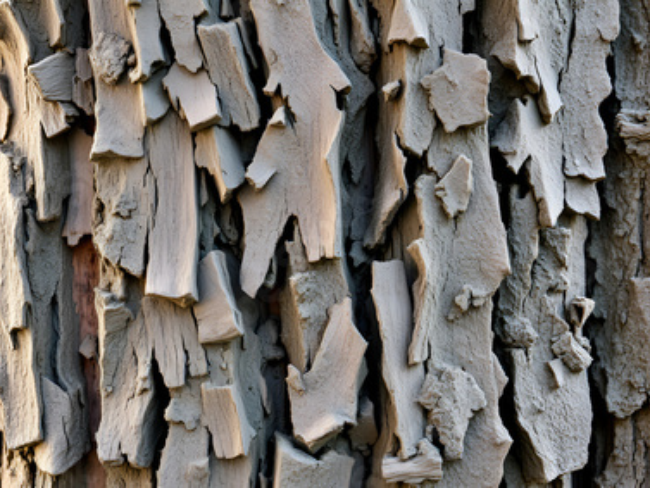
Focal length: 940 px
i need the depth for the spot at (526, 328)
Tell me briefly.
Answer: Maybe 631 millimetres.
Given 400 millimetres, is the curled bark piece at (397, 354) nearer the camera than that? Write 1 for yes and 0 for no.
Answer: 0
Depth of the spot at (183, 399) from the viewer? Tell me briefly.
Answer: Maybe 623 millimetres.
Estimate the real-world distance between the spot at (188, 273) and the curled bark piece at (397, 354). Tell me briefly.
Answer: approx 145 millimetres
please estimate depth for the spot at (485, 38)
Tell me briefly.
Answer: Roughly 641 millimetres from the viewpoint.
